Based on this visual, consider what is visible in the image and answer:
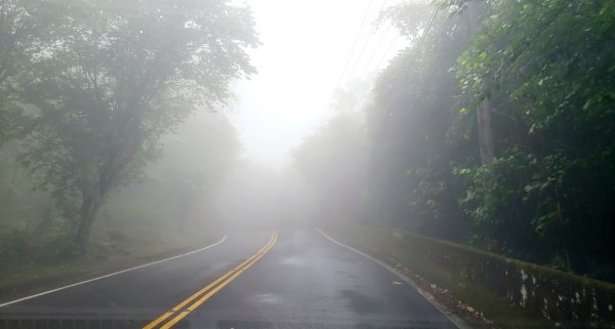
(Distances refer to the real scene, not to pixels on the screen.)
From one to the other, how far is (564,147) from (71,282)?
12.2 meters

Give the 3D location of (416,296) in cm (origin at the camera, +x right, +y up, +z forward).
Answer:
(236, -286, 1077)

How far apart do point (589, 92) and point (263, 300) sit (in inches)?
265

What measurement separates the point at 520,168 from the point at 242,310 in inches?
237

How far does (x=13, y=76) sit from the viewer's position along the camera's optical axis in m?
17.7

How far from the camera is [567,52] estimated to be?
694 centimetres

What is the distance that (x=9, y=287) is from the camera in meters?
12.1

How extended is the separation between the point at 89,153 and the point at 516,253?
621 inches

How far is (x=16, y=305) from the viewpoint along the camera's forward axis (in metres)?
9.60

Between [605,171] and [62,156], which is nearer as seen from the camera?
[605,171]

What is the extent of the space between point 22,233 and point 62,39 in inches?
329

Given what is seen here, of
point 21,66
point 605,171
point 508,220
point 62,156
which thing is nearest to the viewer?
point 605,171

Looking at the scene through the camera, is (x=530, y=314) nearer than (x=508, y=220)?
Yes

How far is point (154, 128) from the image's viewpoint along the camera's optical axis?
870 inches

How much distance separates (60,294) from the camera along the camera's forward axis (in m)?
10.9

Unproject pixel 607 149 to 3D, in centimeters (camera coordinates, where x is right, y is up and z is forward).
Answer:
(482, 25, 802)

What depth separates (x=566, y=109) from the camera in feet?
25.9

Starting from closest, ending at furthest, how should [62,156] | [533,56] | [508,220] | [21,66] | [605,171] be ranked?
[533,56], [605,171], [508,220], [21,66], [62,156]

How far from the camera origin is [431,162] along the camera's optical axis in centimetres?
1720

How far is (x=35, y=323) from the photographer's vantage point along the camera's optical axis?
788 centimetres

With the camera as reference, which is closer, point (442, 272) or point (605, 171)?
point (605, 171)

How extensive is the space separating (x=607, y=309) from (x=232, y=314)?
18.3 feet

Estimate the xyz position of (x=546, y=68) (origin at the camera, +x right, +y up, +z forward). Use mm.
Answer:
(3456, 1391, 7195)
